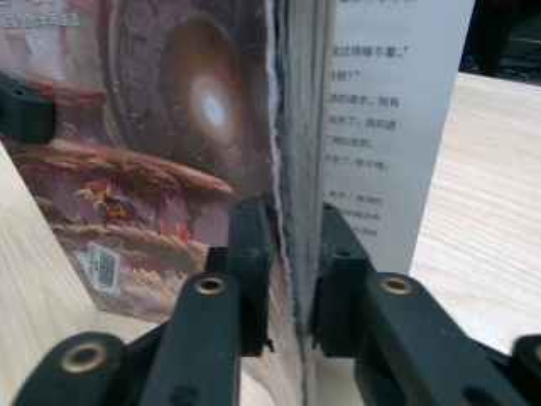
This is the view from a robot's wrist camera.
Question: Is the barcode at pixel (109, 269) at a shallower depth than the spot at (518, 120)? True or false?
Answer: True.

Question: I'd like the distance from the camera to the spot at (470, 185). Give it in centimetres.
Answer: 32 centimetres.

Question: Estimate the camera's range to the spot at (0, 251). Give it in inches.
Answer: 12 inches.

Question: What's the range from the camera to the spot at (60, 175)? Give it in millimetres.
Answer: 170 millimetres.

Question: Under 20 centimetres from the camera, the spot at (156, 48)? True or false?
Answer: True.

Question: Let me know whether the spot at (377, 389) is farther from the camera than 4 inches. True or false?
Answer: False.

